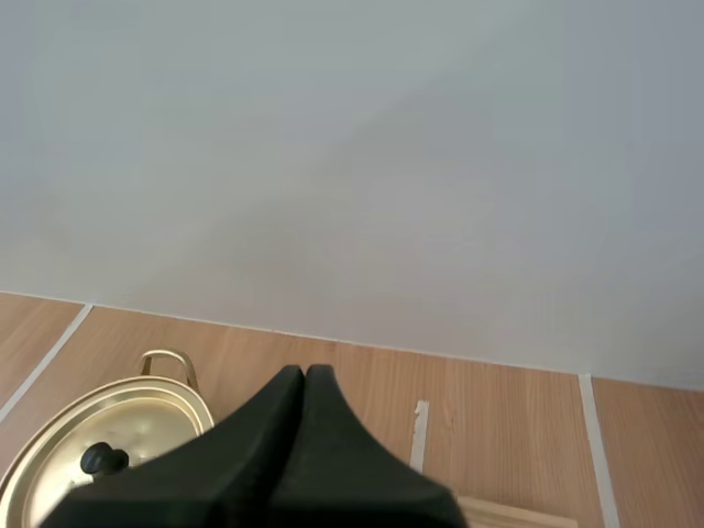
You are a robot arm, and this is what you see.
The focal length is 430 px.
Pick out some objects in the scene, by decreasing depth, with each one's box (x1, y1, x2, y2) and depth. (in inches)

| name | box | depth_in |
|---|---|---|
| light wooden board | [0, 294, 82, 407] | 21.6 |
| light wooden board | [0, 308, 602, 528] | 16.2 |
| light wooden board | [593, 378, 704, 528] | 15.7 |
| gold pot with lid | [0, 350, 213, 528] | 14.5 |

